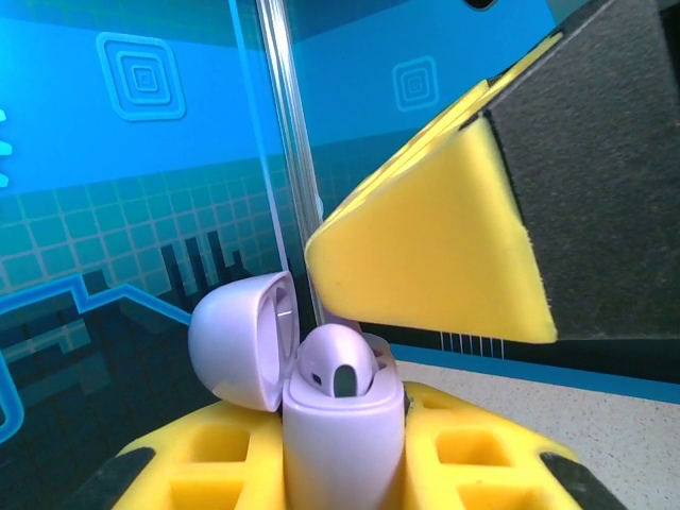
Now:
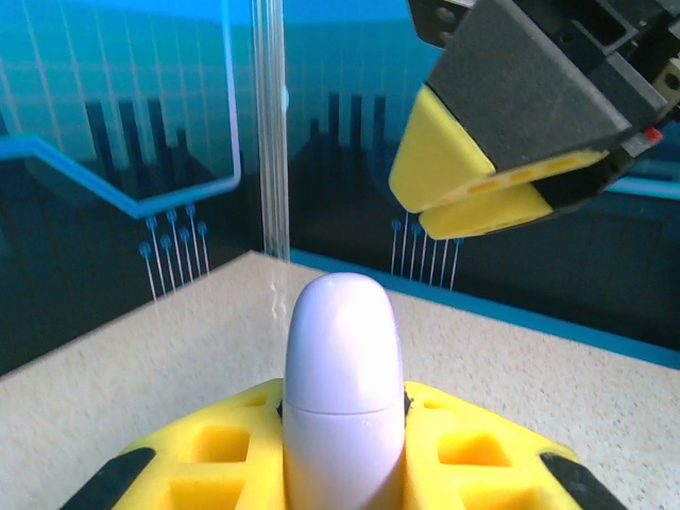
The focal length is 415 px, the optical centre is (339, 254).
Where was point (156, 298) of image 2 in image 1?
hidden
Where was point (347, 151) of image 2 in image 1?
hidden
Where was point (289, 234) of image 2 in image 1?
hidden
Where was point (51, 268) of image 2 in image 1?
[143, 390]
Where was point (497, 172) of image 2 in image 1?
moved
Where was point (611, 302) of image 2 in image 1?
[667, 352]
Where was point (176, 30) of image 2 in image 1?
[225, 172]
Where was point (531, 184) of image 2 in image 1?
hidden
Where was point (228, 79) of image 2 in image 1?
[270, 200]
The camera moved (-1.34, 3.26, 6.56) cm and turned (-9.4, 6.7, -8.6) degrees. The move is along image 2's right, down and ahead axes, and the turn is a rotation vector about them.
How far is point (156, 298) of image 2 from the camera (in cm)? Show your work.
Match in image 1: hidden, so can't triangulate
Depth ≈ 64.8 cm
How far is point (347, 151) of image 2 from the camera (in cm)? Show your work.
Match in image 1: hidden, so can't triangulate
Depth ≈ 71.9 cm
